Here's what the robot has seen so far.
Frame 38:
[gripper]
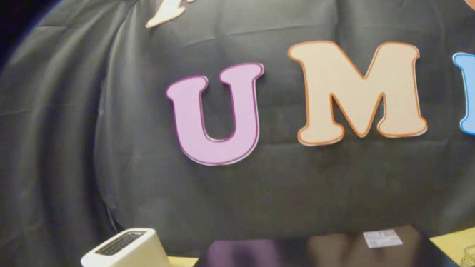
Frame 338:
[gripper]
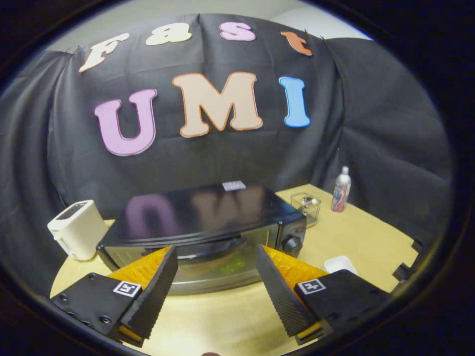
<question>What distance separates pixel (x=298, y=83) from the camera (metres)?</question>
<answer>About 0.701 meters</answer>
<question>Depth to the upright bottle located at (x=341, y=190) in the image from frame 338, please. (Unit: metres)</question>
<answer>About 0.536 meters</answer>
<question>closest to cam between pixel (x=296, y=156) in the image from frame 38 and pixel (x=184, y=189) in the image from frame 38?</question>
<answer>Pixel (x=296, y=156) in the image from frame 38</answer>
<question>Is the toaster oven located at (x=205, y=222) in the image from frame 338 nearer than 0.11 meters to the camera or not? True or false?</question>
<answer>False</answer>
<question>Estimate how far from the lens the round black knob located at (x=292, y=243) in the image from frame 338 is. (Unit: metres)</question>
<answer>About 0.226 meters</answer>
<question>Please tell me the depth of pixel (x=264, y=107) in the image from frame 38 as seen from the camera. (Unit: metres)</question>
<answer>About 0.613 meters</answer>
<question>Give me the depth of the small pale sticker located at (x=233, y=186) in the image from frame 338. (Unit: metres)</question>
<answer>About 0.395 meters</answer>
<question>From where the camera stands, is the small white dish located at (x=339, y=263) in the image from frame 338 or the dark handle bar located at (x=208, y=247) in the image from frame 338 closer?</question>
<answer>The dark handle bar</answer>
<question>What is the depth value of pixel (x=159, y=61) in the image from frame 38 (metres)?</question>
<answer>About 0.747 meters</answer>
